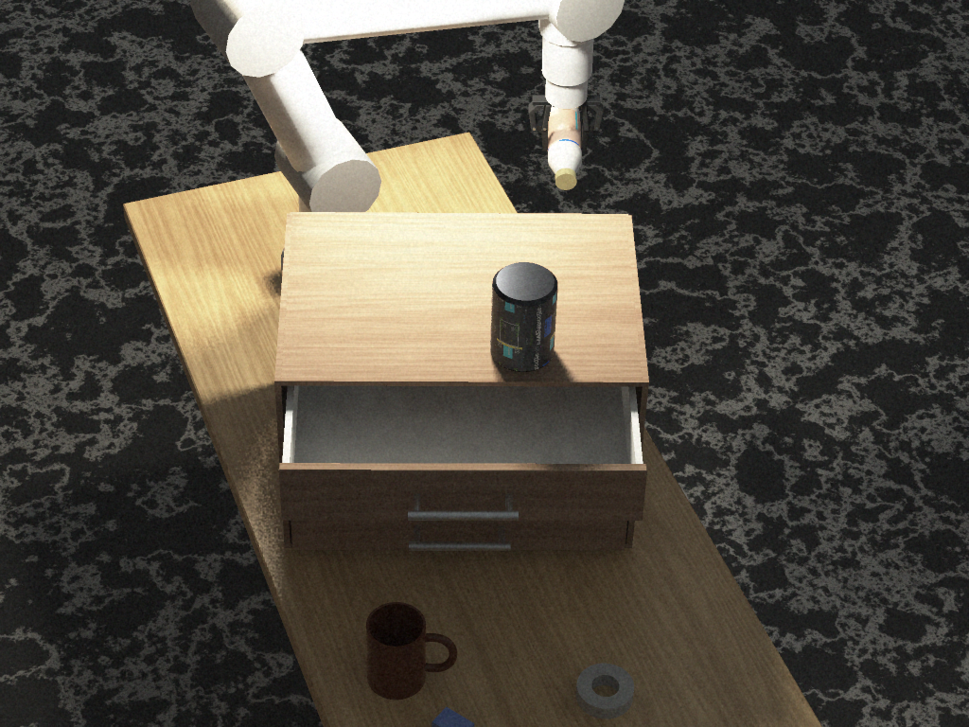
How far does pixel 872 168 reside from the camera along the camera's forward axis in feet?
14.207

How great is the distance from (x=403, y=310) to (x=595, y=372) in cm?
24.5

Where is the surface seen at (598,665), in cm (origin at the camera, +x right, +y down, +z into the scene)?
(13.3, 35.1, 255.1)

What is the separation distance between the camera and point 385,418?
2591 millimetres

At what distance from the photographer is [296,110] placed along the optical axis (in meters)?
2.800

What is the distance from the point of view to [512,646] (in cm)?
259.4

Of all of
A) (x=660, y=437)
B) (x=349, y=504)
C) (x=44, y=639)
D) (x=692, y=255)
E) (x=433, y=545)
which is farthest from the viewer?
(x=692, y=255)

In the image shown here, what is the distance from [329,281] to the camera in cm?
263.2

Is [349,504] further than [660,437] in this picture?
No

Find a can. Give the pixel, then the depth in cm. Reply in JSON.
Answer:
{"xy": [523, 316], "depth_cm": 246.0}

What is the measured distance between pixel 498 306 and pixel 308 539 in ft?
1.356

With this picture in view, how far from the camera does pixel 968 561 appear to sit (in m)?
3.581

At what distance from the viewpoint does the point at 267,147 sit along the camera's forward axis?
433.6 centimetres

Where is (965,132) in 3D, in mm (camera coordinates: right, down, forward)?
(970, -466, 4425)

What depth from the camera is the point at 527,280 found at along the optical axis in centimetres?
247.4

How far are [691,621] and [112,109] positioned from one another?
2.204m

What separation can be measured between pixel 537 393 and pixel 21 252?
1.746 meters
